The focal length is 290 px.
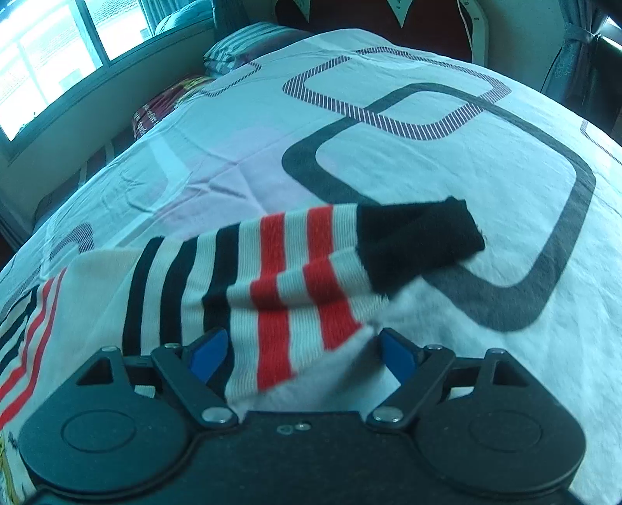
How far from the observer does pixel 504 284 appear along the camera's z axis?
14.6cm

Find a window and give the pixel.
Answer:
(58,51)

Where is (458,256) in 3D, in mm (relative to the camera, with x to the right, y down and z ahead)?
(93, -5, 160)

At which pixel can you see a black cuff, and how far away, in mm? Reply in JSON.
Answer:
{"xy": [420, 241], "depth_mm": 153}

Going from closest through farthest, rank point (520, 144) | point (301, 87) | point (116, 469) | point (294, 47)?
point (116, 469), point (520, 144), point (301, 87), point (294, 47)

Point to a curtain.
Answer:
[575,47]

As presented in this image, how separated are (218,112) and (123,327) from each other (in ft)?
1.06

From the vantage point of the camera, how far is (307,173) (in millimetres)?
244

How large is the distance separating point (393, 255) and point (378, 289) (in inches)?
0.80

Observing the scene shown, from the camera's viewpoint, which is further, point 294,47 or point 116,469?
point 294,47

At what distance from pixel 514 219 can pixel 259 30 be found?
1566 mm

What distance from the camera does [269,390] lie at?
0.14 metres

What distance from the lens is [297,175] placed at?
24.5cm

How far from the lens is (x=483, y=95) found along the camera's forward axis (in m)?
0.27

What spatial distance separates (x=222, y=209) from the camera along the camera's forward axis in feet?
0.79

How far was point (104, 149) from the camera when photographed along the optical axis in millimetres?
1327

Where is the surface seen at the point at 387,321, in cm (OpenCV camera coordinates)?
(4.5, 3.1, 15.2)

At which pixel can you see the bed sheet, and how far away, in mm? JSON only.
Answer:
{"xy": [428, 163], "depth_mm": 219}

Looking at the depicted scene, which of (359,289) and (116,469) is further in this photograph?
(359,289)

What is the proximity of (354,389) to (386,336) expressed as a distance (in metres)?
0.04

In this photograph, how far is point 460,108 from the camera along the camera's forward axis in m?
0.26
